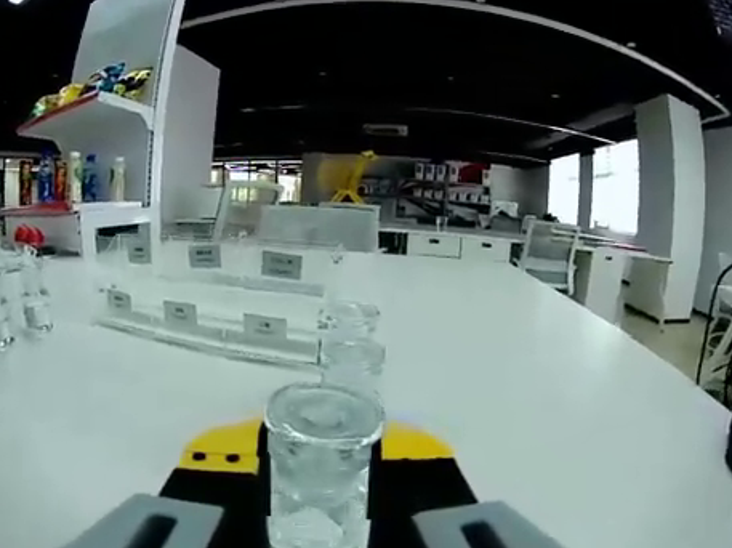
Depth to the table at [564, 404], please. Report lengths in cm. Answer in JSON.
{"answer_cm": 28.9}
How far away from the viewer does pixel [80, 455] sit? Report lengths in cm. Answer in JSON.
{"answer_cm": 14.9}
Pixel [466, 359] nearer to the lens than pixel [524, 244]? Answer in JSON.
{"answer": true}
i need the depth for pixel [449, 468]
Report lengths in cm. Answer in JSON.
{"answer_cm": 7.7}
